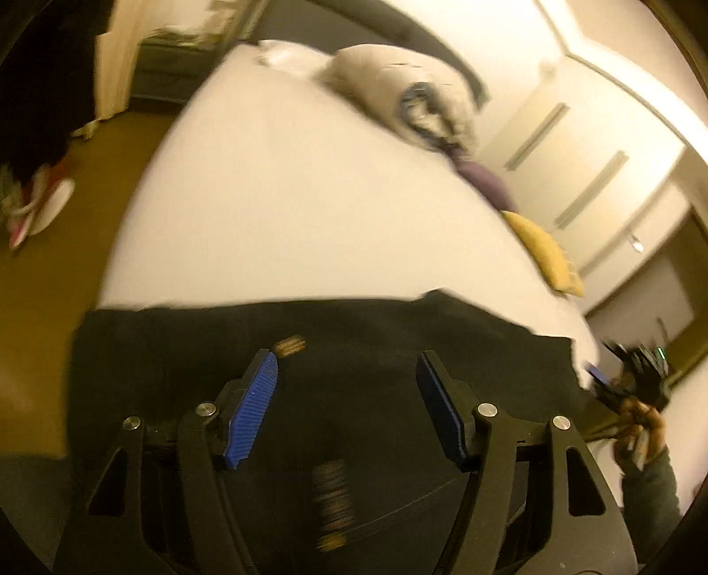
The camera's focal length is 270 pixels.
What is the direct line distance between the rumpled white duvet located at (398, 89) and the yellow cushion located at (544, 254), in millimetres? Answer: 834
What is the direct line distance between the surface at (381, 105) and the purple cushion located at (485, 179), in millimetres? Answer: 568
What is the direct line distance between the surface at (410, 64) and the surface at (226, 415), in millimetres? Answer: 1284
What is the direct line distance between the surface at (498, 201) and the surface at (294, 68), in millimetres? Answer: 1099
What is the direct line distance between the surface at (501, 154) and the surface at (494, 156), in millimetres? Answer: 84
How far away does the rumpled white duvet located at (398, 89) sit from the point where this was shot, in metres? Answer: 0.791
